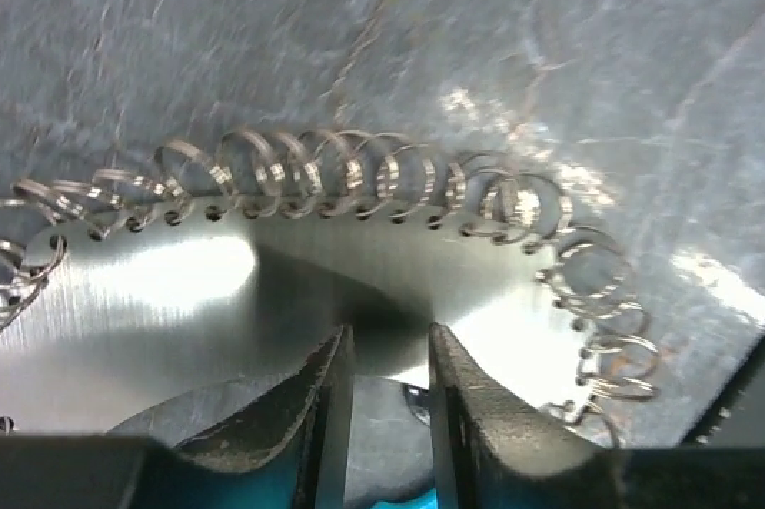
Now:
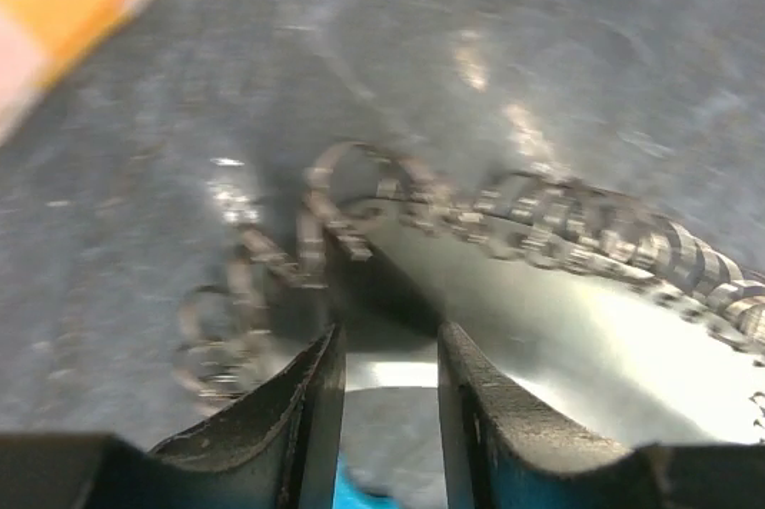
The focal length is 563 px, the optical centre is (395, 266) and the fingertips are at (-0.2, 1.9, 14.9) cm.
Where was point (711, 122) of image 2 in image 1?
[364, 11]
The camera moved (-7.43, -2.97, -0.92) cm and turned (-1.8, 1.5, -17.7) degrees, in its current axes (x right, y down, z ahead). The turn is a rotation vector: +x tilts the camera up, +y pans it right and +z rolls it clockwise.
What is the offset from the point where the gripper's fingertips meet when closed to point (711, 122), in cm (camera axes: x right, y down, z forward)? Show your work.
Same point in image 1: (364, 11)
Lens distortion: small
Without the rotation = (364, 11) rotated by (1.8, -1.5, 17.7) degrees = (432, -10)
Shift in x = 432 − 711 = -279 px
Pixels from centre = 432 − 395 = 37 px
Depth = (focal length × move right − pixels from centre × move ahead) / shift = (563 × (-7.43) − 37 × (-0.92)) / (-279) = (-4183.09 − (-34.04)) / (-279) = -4149.05 / (-279) = 14.9 cm
Right of the camera ≈ 8.5 cm
Down from the camera ≈ -3.9 cm
Offset = (right, down, depth) − fingertips = (8.5, -3.9, 14.9) − (-0.2, 1.9, 14.9) = (8.7, -5.8, 0.0) cm
Between the fingers? no
